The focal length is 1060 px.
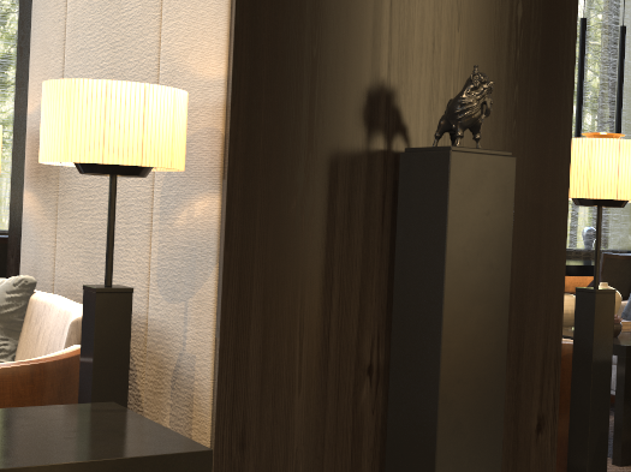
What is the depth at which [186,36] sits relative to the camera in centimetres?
318

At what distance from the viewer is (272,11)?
291cm

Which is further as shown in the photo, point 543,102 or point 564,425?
point 564,425

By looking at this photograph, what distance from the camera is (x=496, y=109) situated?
3336 mm

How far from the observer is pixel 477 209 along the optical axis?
294 cm

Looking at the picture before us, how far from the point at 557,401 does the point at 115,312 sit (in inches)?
60.8

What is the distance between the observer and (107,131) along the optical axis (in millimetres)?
2652

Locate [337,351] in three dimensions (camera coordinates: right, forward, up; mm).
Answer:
(63, 3065, -332)

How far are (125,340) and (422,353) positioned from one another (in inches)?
31.9

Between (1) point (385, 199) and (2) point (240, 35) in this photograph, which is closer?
(2) point (240, 35)

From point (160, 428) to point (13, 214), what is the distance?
252 cm

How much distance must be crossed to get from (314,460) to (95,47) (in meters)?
1.75

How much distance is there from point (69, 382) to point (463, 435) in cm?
112

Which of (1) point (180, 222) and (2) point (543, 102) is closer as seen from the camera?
(1) point (180, 222)

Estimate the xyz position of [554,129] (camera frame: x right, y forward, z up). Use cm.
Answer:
(79, 347, 35)

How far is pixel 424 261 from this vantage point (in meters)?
2.97

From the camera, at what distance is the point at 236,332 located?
2897 mm

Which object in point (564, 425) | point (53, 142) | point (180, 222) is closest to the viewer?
point (53, 142)

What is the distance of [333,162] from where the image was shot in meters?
3.03

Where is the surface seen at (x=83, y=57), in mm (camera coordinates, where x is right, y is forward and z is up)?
(-859, 3984, 665)

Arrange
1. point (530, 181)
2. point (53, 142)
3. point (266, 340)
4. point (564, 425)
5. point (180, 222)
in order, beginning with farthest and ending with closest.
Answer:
point (564, 425)
point (530, 181)
point (180, 222)
point (266, 340)
point (53, 142)

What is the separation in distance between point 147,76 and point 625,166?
163 cm

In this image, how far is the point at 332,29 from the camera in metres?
3.01
